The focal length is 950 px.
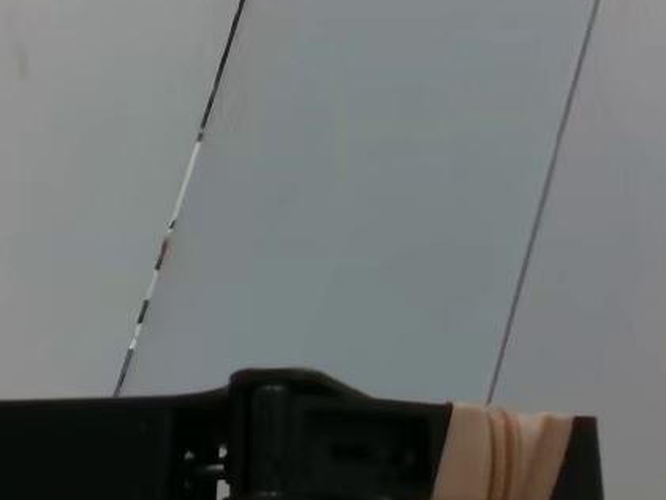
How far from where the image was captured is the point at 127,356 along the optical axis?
2.777ft

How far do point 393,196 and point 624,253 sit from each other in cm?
18.6

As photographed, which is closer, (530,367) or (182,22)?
(530,367)

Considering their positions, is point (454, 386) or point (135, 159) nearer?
point (454, 386)

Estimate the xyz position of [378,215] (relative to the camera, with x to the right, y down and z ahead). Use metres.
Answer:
(0.031, -0.023, 0.653)

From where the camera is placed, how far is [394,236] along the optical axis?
636 millimetres

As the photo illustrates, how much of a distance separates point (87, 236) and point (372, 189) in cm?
27.7

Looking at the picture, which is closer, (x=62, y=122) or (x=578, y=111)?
(x=578, y=111)

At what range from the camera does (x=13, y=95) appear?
2.501 ft

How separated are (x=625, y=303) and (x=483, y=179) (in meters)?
0.132

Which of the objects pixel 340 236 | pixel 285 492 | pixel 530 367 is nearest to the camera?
pixel 285 492

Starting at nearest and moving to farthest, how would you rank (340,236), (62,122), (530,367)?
(530,367), (340,236), (62,122)

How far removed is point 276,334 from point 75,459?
481 millimetres

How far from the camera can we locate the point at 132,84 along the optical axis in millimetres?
817

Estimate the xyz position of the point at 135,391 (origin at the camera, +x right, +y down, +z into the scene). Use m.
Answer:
(-0.166, 0.119, 0.821)

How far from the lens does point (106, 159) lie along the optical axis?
813 mm

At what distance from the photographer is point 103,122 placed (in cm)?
80.8

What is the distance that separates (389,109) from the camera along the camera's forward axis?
0.674 metres

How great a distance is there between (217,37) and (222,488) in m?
0.694

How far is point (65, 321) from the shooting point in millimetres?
812

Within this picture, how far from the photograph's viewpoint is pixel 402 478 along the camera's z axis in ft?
0.667

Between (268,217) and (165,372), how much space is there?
0.524ft

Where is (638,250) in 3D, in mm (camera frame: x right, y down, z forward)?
(160, 0, 498)
